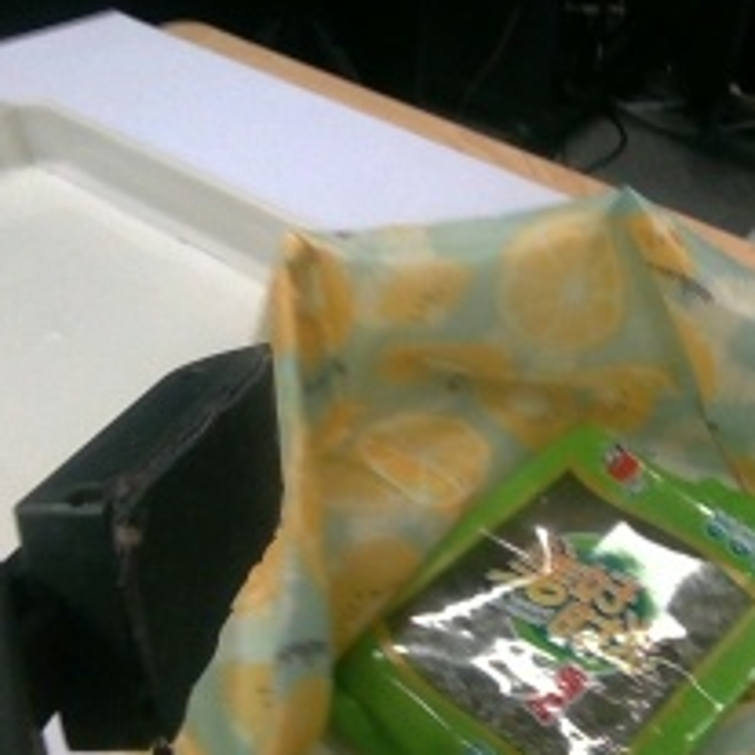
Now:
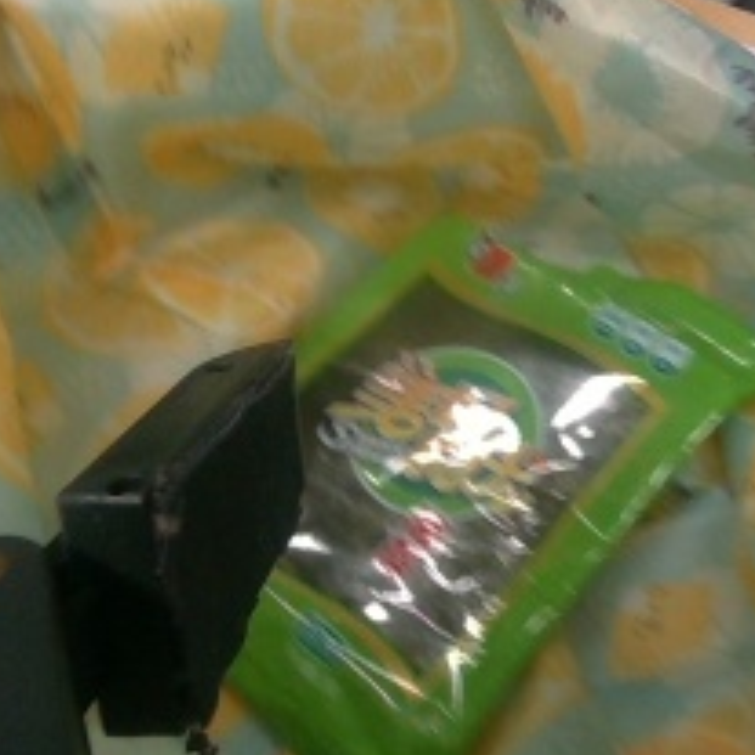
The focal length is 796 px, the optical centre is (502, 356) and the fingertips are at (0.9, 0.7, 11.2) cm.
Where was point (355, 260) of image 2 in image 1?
[513, 453]
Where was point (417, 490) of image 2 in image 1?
[562, 649]
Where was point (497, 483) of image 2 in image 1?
[628, 649]
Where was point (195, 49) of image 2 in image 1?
[444, 295]
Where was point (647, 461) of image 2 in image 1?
[752, 644]
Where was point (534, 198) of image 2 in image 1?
[645, 414]
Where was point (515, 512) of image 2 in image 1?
[642, 675]
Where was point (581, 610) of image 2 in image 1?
out of view
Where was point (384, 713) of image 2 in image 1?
out of view
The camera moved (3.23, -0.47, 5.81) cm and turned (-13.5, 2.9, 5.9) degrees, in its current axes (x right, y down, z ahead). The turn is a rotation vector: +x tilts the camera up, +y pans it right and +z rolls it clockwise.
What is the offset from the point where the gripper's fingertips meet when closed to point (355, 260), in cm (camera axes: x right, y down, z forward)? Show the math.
In image 1: (513, 453)
Lens distortion: small
Without the rotation = (513, 453) rotated by (13.5, -2.9, -5.9) degrees = (473, 265)
Parallax in x = 473 − 355 = 118 px
Pixels from centre = 473 − 502 = -29 px
Depth = (focal length × move right − pixels from centre × move ahead) / parallax = (796 × 3.23 − (-29) × 5.81) / 118 = (2571.08 − (-168.49)) / 118 = 2739.57 / 118 = 23.2 cm
Right of the camera = (x − centre x) × depth / focal length = (355 − 502) × 23.2 / 796 = -4.3 cm
Down from the camera = (y − centre y) × depth / focal length = (260 − 356) × 23.2 / 796 = -2.8 cm
Offset = (right, down, depth) − fingertips = (-4.3, -2.8, 23.2) − (0.9, 0.7, 11.2) = (-5.2, -3.5, 12.0) cm
Would the fingertips close on that exact spot? no
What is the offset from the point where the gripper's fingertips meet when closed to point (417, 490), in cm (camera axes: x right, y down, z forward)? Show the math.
In image 1: (562, 649)
Lens distortion: small
Without the rotation = (562, 649) rotated by (13.5, -2.9, -5.9) degrees = (538, 444)
Parallax in x = 538 − 417 = 121 px
Pixels from centre = 538 − 502 = 36 px
Depth = (focal length × move right − pixels from centre × move ahead) / parallax = (796 × 3.23 − 36 × 5.81) / 121 = (2571.08 − 209.16) / 121 = 2361.92 / 121 = 19.5 cm
Right of the camera = (x − centre x) × depth / focal length = (417 − 502) × 19.5 / 796 = -2.1 cm
Down from the camera = (y − centre y) × depth / focal length = (490 − 356) × 19.5 / 796 = 3.3 cm
Offset = (right, down, depth) − fingertips = (-2.1, 3.3, 19.5) − (0.9, 0.7, 11.2) = (-3.0, 2.6, 8.3) cm
Would the fingertips close on that exact spot? no
